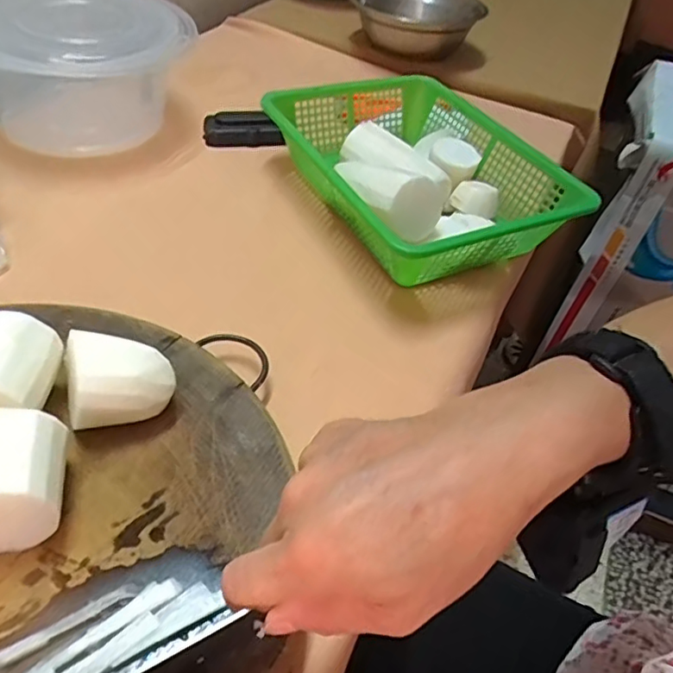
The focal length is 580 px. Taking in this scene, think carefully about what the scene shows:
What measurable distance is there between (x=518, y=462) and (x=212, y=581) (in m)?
0.173

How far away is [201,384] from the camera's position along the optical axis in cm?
38.1

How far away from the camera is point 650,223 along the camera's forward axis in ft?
2.429

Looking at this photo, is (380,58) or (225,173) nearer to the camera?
(225,173)

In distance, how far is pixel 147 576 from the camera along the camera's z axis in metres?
0.290

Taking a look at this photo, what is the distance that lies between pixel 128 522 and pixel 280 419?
17.8 centimetres

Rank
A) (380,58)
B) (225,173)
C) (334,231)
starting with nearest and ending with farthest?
(334,231) → (225,173) → (380,58)

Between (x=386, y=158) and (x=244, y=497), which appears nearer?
(x=244, y=497)

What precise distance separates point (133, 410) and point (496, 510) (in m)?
0.221

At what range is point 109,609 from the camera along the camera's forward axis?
0.908 ft

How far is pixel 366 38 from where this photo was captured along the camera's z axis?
0.901 m

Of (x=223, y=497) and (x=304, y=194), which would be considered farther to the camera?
(x=304, y=194)

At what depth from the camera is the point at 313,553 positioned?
0.190m

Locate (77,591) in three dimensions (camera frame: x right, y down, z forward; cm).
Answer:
(-12.6, 12.4, 28.2)

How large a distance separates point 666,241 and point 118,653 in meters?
0.769

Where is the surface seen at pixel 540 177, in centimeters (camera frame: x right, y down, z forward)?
(20.5, -16.0, 58.4)

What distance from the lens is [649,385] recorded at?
0.229 meters

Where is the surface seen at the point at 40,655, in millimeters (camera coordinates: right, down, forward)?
(-133, 143, 260)

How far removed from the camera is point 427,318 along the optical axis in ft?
1.659

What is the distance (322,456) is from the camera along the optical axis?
0.722ft

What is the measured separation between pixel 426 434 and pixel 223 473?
0.161 metres

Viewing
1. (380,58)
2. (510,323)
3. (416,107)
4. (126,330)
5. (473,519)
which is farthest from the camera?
(510,323)

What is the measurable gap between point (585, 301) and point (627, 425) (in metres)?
0.689
